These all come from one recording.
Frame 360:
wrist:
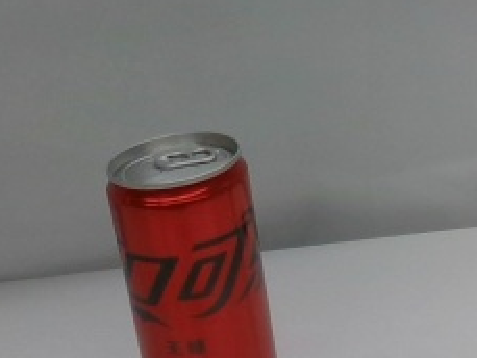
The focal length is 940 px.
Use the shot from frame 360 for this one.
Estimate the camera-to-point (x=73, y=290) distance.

599 mm

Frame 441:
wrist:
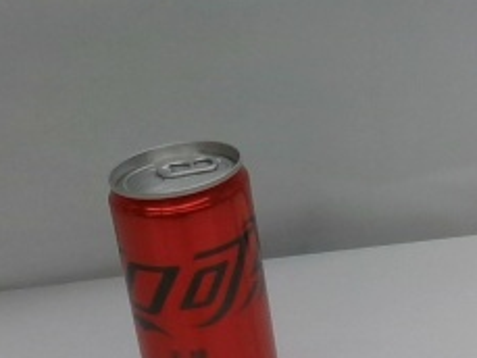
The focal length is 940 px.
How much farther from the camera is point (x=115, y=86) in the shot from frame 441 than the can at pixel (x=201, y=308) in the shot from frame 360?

226 mm

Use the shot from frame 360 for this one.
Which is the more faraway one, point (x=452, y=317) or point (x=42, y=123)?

point (x=42, y=123)

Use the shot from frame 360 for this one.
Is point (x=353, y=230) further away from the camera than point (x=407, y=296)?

yes

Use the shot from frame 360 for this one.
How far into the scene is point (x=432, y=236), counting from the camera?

600 mm

